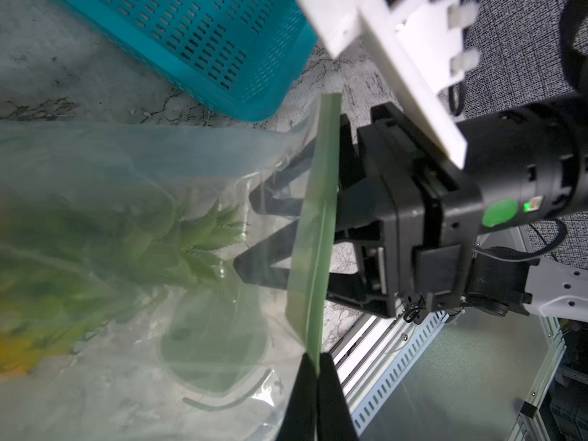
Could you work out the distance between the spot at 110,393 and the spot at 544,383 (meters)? Best guess: 0.969 meters.
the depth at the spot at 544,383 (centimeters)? I'd estimate 61.1 centimeters.
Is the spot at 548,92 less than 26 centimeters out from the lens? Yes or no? no
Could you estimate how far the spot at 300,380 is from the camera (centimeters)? Roughly 7.6 centimeters from the viewpoint.
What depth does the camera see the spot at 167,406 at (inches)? 10.5 inches, roughly.
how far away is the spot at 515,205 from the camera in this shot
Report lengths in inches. About 4.3 inches.
